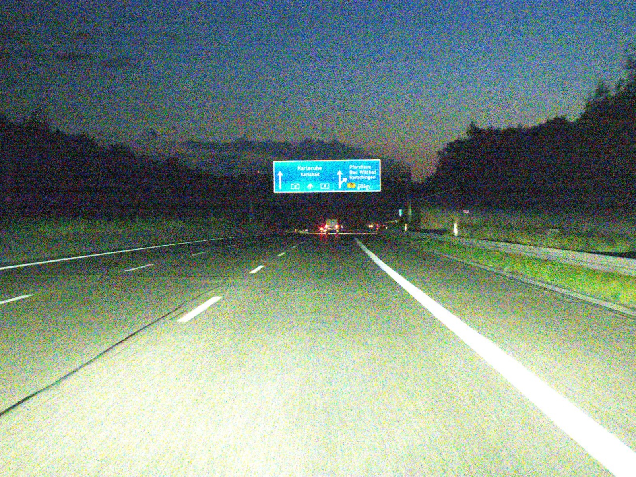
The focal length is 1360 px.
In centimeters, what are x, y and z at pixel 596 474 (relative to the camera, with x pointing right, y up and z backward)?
(167, -141, -816)

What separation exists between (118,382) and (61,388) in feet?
2.26

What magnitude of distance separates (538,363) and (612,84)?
100ft

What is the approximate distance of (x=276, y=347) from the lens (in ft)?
51.9

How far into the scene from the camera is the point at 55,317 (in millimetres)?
20001

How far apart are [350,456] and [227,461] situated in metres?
0.82

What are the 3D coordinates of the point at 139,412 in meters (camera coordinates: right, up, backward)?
(-1.38, -1.33, -10.54)

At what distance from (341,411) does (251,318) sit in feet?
31.7

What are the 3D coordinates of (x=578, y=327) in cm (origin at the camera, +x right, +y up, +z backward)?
(372, -125, -1937)

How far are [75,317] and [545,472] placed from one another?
12.8 meters

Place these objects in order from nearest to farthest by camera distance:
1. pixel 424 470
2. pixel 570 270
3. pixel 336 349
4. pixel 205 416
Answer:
1. pixel 424 470
2. pixel 205 416
3. pixel 336 349
4. pixel 570 270

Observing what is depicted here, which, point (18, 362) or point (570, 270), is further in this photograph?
point (570, 270)

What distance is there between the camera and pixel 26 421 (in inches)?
393

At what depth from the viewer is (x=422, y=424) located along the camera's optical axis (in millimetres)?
10177

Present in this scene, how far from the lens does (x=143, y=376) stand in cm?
1278

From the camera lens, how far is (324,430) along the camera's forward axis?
9821mm

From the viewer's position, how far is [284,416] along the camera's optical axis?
34.3ft

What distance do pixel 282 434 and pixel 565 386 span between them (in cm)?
385

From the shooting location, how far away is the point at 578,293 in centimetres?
2779

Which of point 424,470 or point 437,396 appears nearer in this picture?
point 424,470

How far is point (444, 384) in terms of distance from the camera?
1250 centimetres

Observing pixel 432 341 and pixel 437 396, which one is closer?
pixel 437 396

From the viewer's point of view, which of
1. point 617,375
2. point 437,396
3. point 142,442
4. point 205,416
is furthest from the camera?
point 617,375
